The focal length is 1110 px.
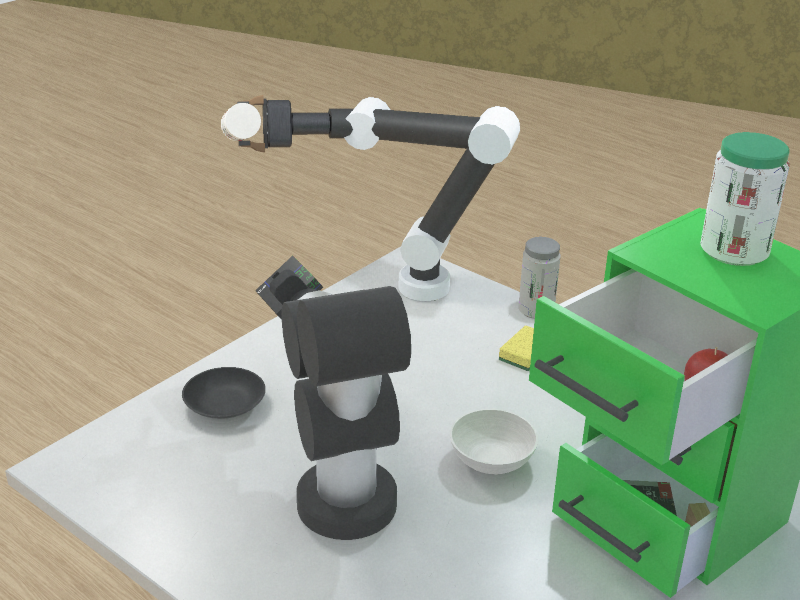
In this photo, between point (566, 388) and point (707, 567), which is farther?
point (707, 567)

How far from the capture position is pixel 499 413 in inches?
66.80

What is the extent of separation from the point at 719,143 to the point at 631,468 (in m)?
3.28

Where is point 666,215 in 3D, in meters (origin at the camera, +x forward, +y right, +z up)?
(4.073, 0.975, 0.309)

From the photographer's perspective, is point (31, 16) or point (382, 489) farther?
point (31, 16)

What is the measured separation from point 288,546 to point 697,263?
0.66 meters

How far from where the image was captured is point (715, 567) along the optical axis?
4.765 feet

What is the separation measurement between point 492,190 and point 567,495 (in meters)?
2.79

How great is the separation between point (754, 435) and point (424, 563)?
0.46 m

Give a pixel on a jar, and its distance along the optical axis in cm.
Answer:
(538, 273), 194.2 cm

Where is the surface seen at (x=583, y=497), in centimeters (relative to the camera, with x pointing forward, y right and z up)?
(149.4, 24.6, -26.5)

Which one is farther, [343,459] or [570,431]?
[570,431]

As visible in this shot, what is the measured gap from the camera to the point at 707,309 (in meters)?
1.37

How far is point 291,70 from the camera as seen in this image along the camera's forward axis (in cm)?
526.2

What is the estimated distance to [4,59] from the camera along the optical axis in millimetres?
5317

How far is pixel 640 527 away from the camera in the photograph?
142.6 centimetres

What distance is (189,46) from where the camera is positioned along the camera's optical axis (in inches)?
217.28

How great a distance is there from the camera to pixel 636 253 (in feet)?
4.56
